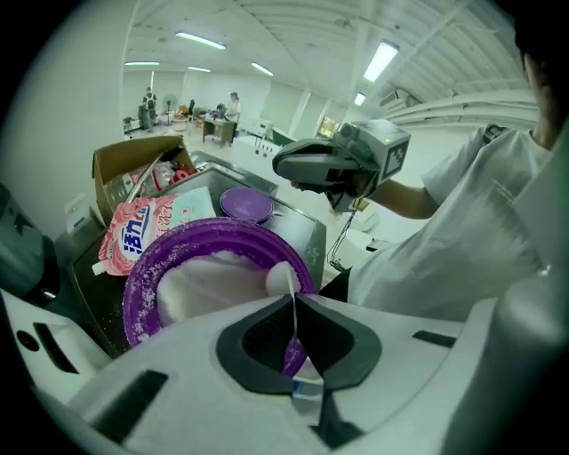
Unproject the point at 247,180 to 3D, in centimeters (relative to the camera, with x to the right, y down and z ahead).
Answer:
(-34.5, -39.5, 105.3)

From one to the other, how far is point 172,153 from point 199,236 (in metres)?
0.93

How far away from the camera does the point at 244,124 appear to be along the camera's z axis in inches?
176.76

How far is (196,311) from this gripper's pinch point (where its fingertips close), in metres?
0.12

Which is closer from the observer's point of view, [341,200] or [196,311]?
[196,311]

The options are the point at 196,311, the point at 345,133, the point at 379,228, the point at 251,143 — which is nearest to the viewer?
the point at 196,311

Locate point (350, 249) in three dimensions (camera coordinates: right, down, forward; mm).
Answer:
(714, 244, 1478)

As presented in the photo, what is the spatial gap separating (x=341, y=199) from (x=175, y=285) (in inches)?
10.19

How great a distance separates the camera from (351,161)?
6.18 inches

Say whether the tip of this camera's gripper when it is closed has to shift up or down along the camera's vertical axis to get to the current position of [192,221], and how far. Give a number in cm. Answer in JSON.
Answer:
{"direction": "up", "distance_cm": 6.1}

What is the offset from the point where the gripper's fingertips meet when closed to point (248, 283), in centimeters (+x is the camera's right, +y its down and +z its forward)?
(-6.2, 1.9, 5.7)

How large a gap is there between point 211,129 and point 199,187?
4399mm

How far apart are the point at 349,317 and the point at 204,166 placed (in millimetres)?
1075

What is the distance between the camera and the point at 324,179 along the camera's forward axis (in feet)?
0.53

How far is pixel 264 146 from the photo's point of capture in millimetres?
2560

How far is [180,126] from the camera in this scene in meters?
3.27

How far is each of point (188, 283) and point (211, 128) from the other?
477.8cm

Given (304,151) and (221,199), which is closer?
(304,151)

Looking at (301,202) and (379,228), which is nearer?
(379,228)

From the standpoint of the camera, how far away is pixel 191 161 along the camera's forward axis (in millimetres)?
670

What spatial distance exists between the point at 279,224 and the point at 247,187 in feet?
0.62

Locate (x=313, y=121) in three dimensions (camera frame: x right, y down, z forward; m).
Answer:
(0.900, -4.021, 4.220)

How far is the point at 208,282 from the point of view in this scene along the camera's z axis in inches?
5.73

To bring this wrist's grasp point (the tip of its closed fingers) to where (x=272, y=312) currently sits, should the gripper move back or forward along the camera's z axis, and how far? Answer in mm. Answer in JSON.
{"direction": "back", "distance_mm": 33}

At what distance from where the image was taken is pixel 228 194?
0.41m

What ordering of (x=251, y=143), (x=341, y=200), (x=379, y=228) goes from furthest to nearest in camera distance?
1. (x=251, y=143)
2. (x=379, y=228)
3. (x=341, y=200)

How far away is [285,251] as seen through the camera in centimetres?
15.5
